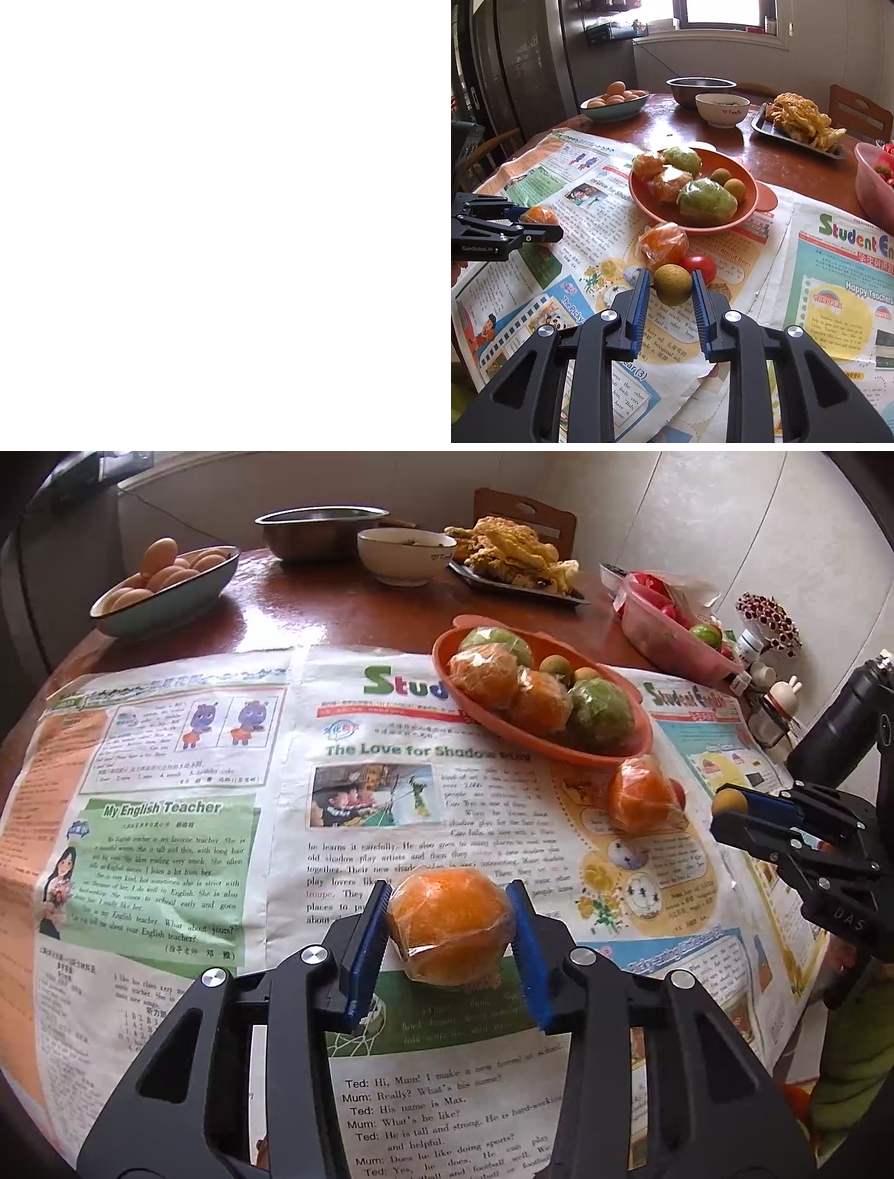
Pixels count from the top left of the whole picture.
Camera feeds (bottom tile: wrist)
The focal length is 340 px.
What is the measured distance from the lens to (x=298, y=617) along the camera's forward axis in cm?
25.5

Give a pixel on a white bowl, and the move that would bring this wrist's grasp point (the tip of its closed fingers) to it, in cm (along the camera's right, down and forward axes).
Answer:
(405, 555), offset (-4.1, -29.2, 14.9)

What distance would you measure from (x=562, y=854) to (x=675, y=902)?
0.264 ft

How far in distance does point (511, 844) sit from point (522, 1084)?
4.30 inches

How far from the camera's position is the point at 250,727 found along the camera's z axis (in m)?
0.170

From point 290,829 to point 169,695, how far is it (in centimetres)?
15.0

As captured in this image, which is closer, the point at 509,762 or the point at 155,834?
the point at 155,834

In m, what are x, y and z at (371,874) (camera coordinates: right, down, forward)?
(-0.031, 0.026, 0.139)

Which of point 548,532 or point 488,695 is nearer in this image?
point 488,695

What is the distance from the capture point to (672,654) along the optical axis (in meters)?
0.325

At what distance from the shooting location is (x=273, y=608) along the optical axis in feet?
0.862

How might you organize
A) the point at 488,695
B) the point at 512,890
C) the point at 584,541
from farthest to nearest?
the point at 584,541, the point at 488,695, the point at 512,890

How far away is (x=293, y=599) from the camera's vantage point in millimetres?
277

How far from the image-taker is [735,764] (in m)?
0.275

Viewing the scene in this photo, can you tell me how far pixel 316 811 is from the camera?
0.150 m

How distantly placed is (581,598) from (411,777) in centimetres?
43.1

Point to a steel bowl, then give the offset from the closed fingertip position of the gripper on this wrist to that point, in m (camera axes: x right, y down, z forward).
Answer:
(322,529), offset (-0.148, -0.367, 0.160)

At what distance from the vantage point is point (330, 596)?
290mm

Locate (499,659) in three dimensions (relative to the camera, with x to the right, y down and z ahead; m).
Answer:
(0.028, -0.079, 0.168)
